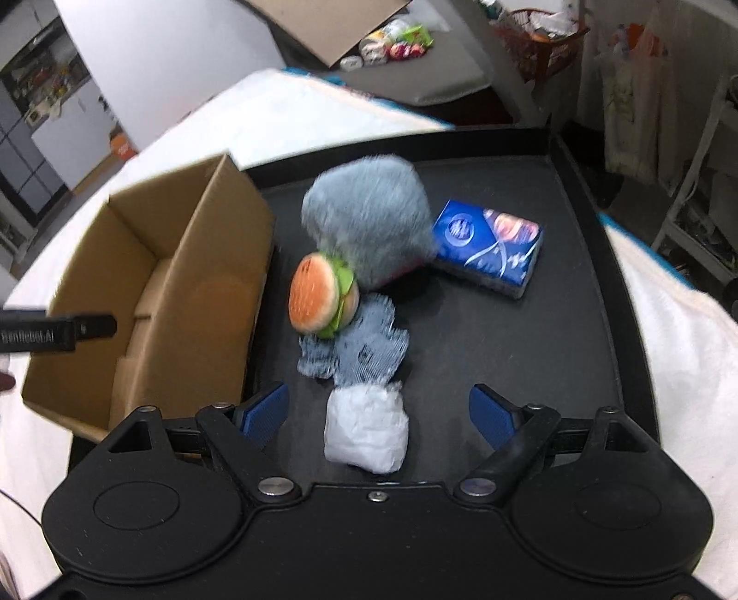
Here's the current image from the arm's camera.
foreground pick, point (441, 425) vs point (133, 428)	Point (133, 428)
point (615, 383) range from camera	7 inches
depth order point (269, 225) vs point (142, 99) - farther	Point (142, 99)
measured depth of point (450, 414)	7 inches
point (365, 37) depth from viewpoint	23 inches
